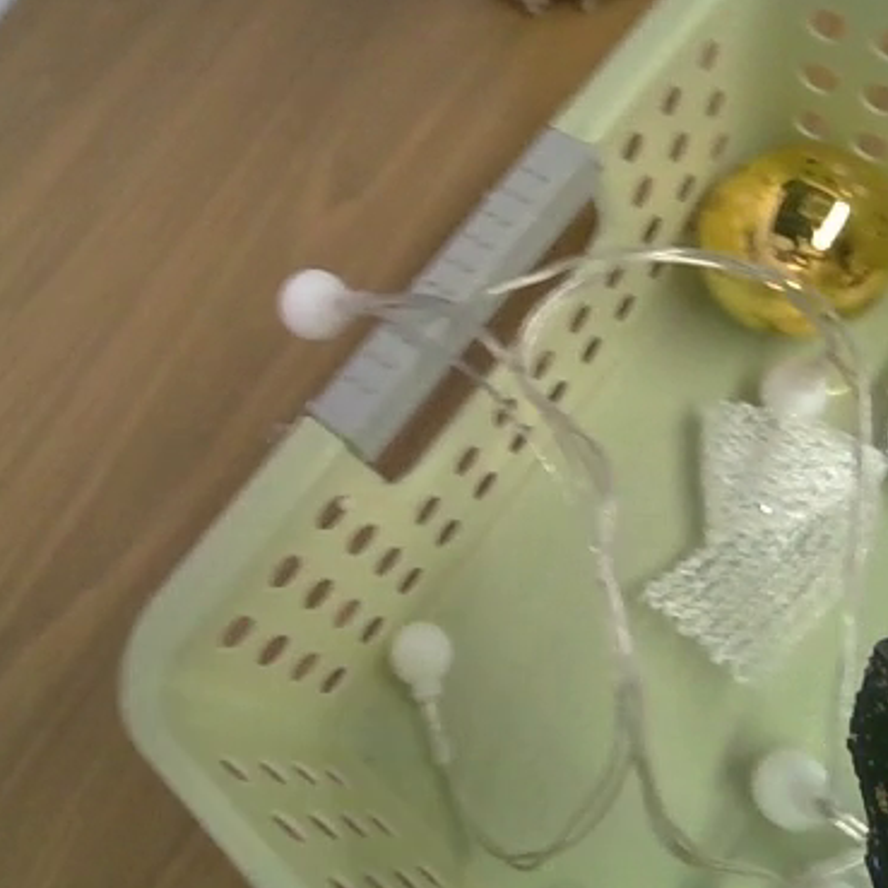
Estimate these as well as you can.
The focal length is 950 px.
<question>If the photo were cut vertically halfway between the white bulb located at <314, 297> and the white ball located at <790, 783>, would the white bulb located at <314, 297> be on the right or left piece?</question>
<answer>left</answer>
<question>Horizontally speaking, is the white bulb located at <314, 297> between the white ball located at <790, 783> and the right edge of the image?</question>
<answer>no</answer>
